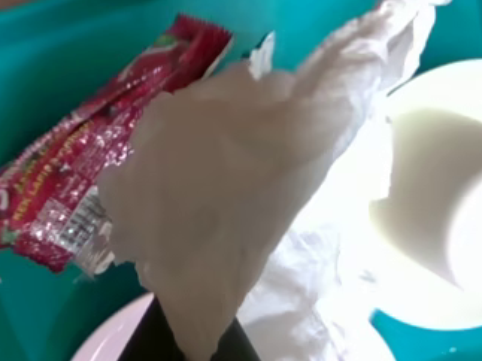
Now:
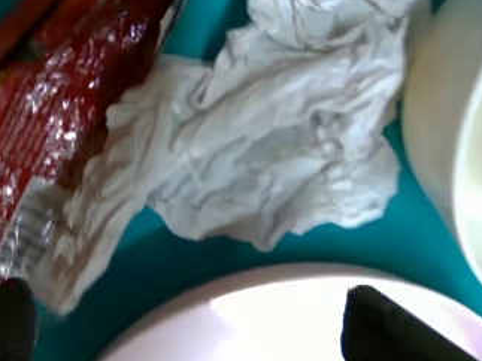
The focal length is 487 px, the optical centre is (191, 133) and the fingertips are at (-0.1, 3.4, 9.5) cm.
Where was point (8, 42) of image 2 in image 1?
[99, 105]
